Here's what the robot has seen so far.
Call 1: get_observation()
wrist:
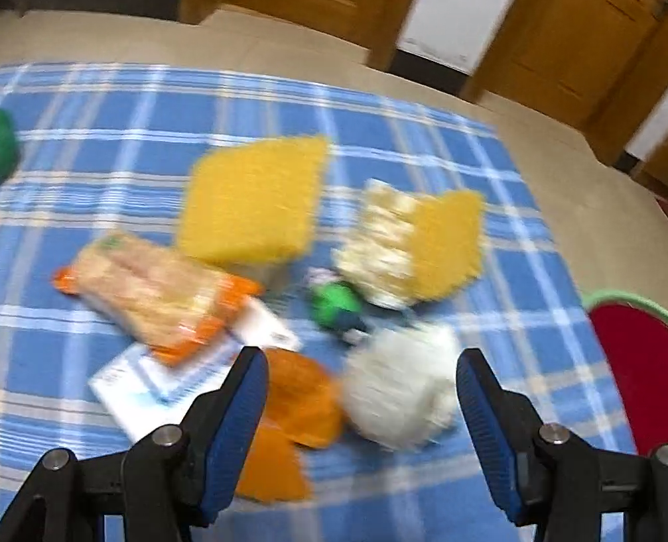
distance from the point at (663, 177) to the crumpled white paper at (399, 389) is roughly 2574 mm
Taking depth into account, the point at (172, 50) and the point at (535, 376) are 1655 mm apart.
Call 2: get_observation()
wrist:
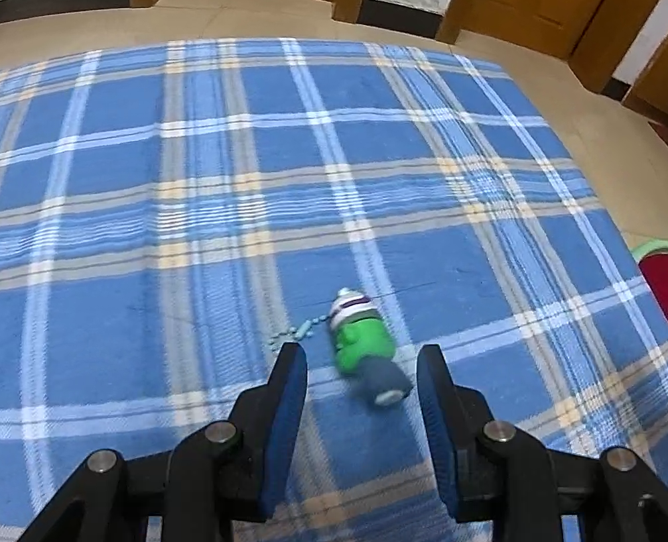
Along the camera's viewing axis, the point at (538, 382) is 163 mm out.
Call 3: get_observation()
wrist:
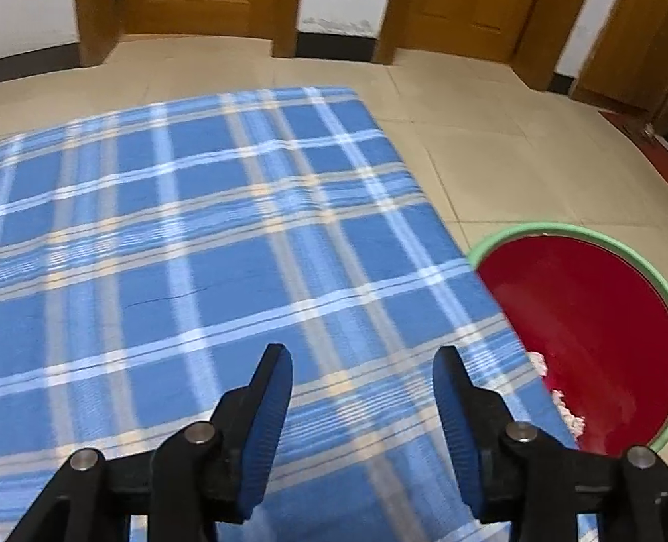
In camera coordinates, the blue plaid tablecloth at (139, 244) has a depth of 248 mm.
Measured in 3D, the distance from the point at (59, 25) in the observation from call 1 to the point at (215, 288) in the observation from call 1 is 2043 mm.
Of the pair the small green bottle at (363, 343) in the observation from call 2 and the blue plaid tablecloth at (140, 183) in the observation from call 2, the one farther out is the blue plaid tablecloth.
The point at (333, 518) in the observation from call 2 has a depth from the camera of 125 mm.
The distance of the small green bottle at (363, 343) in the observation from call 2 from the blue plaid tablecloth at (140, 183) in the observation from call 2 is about 134 mm.
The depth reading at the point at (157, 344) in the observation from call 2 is 147 mm.
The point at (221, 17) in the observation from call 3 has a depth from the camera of 1597 mm.
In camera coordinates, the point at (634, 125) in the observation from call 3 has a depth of 1867 mm.
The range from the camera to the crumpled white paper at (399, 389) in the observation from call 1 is 139 mm.
